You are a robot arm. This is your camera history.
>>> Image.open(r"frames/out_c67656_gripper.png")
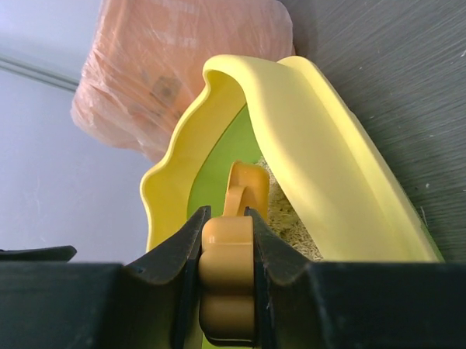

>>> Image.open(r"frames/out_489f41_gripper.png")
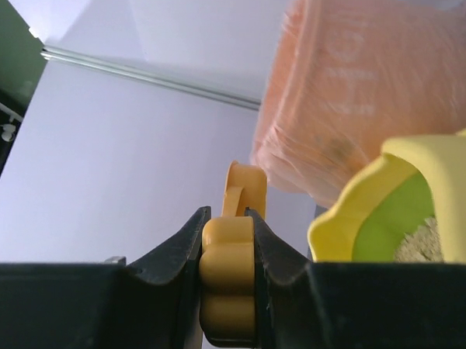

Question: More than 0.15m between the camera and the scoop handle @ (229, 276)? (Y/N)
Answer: N.

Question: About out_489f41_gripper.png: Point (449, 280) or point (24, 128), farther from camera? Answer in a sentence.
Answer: Point (24, 128) is the farther one.

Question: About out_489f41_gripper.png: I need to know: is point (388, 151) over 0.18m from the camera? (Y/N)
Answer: Y.

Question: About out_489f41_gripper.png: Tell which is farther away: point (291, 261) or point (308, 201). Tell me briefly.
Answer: Probably point (308, 201).

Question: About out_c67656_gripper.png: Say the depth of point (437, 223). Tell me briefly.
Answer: Estimated at 0.228m.

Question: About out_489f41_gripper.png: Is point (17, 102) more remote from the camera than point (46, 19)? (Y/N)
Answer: Y.

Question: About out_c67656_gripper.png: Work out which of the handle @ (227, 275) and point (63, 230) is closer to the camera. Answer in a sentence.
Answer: The handle @ (227, 275) is closer.

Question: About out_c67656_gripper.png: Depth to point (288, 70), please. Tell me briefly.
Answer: Estimated at 0.274m.

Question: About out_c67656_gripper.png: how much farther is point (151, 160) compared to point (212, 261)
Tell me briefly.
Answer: 0.320m.

